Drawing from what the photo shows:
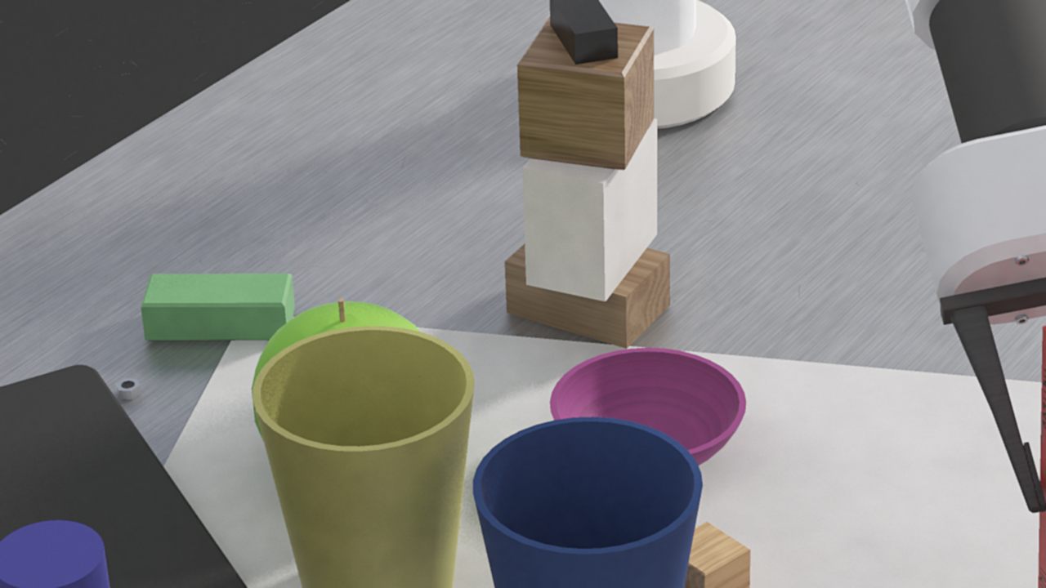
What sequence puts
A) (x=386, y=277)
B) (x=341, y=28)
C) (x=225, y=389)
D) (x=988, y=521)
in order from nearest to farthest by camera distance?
1. (x=988, y=521)
2. (x=225, y=389)
3. (x=386, y=277)
4. (x=341, y=28)

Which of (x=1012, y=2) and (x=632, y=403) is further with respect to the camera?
(x=632, y=403)

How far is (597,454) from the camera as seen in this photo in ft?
3.284

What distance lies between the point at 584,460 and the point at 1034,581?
192mm

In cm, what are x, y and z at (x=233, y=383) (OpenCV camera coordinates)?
(-13.0, 4.0, 118.3)

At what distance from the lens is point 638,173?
118.7cm

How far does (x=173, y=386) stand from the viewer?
1.184 metres

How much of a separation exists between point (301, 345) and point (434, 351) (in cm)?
5.2

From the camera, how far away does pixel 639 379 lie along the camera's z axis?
115.1cm

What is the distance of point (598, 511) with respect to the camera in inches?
39.80

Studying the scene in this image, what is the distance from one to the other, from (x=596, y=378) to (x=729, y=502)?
88 mm

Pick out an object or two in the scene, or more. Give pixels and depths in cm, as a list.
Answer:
- cube [586,100]: 114.1 cm

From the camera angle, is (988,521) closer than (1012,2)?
No

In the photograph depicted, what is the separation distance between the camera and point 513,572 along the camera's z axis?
94.9cm

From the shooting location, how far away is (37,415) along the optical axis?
114.6 centimetres

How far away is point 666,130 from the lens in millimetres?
1371

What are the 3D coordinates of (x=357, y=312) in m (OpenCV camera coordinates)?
(-0.069, 0.008, 1.093)

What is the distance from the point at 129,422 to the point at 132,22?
2134 millimetres
